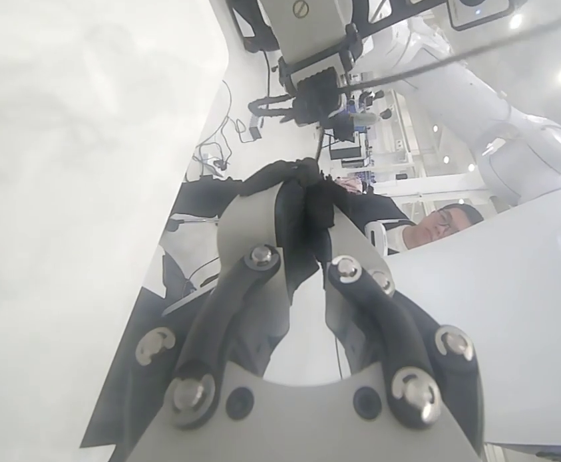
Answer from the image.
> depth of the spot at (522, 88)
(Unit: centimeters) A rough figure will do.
384 cm
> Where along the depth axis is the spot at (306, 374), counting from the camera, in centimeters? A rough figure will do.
34 cm
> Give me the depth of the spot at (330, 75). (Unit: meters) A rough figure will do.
0.16 m
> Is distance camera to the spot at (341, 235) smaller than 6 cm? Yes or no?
no
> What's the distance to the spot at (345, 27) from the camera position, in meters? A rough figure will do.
0.15 m
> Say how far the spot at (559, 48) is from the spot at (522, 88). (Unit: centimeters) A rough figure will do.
63 cm
